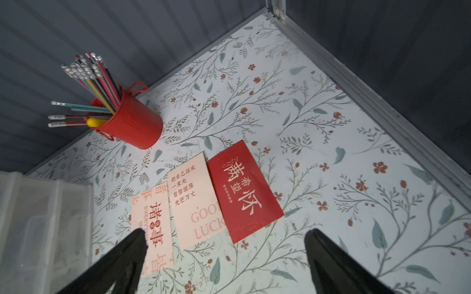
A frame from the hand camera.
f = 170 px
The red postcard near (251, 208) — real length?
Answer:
Looks like 14.4 cm.
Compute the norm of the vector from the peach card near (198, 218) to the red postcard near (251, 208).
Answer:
Just about 9.7 cm.
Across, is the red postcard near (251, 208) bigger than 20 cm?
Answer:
No
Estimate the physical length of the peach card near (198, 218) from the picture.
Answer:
Roughly 14.2 cm.
